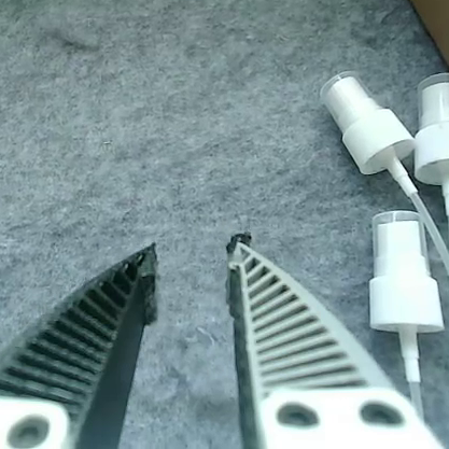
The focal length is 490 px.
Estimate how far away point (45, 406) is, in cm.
7.7
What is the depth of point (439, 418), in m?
0.17
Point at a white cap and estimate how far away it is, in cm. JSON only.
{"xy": [377, 139], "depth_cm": 19.2}
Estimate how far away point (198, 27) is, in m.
0.25
